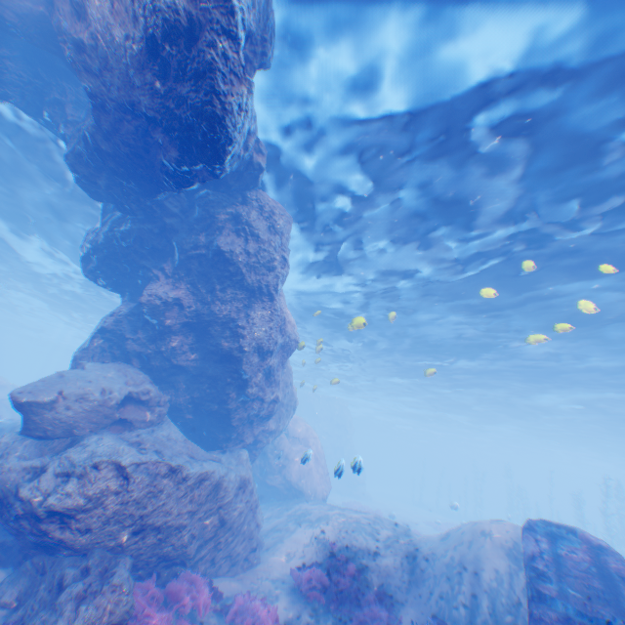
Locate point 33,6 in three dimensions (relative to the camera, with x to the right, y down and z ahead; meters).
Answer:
(-5.45, -5.99, 6.11)

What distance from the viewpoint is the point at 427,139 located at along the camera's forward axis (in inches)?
344

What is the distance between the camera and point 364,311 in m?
19.5

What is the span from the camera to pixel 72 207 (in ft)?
52.1

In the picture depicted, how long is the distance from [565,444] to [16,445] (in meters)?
60.4

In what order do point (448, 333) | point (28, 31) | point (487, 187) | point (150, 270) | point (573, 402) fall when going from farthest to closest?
point (573, 402)
point (448, 333)
point (150, 270)
point (487, 187)
point (28, 31)

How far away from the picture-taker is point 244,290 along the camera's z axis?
11.1 metres

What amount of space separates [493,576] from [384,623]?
11.0 feet

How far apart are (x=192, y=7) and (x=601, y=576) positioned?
1305 centimetres

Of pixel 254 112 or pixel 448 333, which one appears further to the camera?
pixel 448 333

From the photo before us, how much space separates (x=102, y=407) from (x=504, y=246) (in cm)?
1454

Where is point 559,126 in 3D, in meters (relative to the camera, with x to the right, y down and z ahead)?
(6.10, -4.60, 7.73)

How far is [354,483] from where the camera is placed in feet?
136

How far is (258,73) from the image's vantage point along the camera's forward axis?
8.12 m

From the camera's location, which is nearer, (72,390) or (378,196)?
(72,390)

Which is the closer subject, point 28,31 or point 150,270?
point 28,31

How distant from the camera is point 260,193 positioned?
1102 cm

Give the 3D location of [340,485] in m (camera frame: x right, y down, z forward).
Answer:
(3.62, 22.57, 40.69)

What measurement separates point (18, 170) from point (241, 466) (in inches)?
640

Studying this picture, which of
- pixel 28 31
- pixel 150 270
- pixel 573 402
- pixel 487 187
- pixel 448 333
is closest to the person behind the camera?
pixel 28 31

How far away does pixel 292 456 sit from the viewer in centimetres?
1953

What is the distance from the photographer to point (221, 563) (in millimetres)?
9859

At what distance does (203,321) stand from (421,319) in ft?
43.1
